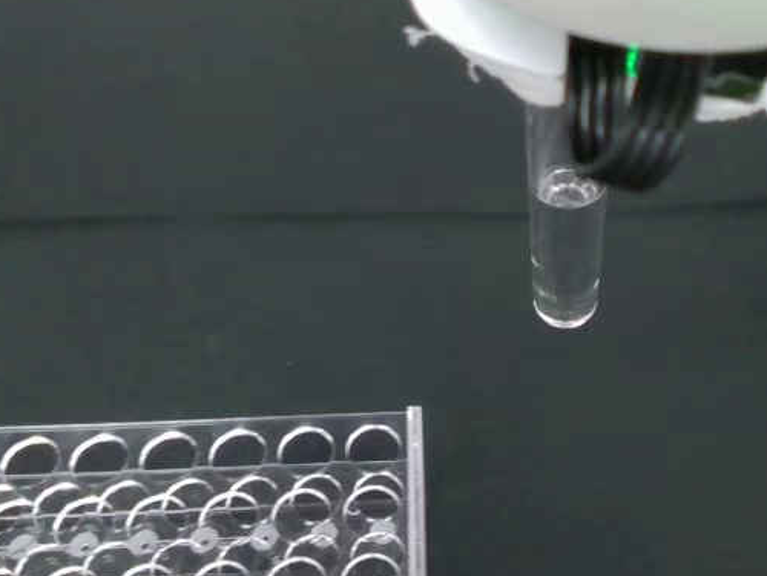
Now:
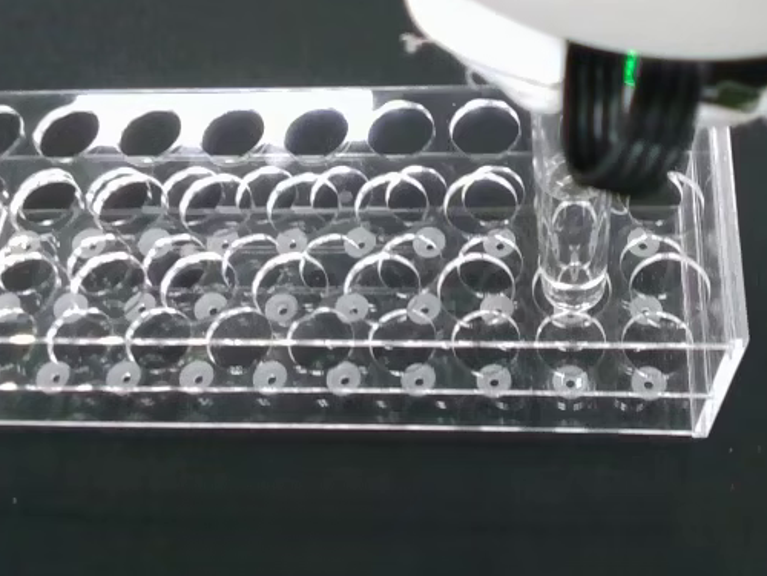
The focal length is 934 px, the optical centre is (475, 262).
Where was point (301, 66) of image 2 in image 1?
[105, 386]
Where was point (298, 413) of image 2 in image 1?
out of view
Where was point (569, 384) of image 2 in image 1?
out of view
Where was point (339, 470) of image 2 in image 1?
out of view
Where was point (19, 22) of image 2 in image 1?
out of view
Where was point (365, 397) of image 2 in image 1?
out of view
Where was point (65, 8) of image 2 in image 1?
out of view
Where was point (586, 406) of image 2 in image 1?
out of view
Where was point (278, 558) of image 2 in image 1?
out of view
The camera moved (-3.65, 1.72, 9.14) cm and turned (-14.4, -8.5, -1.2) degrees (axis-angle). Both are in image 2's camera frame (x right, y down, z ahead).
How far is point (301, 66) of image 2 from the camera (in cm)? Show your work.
Same point in image 1: (105, 386)
Lens distortion: small
With the camera's turn undone = (105, 386) rotated by (14.4, 8.5, 1.2) degrees = (258, 143)
Disparity in y = 143 - 66 = 77 px
Pixels from centre = 143 - 262 = -119 px
Depth = (focal length * move down - pixels from centre * move ahead) / disparity = (934 * 1.72 - (-119) * 9.14) / 77 = (1606.48 - (-1087.66)) / 77 = 2694.14 / 77 = 35.0 cm
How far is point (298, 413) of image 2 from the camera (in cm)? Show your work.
Same point in image 1: out of view, so can't triangulate
Depth ~ 29.4 cm
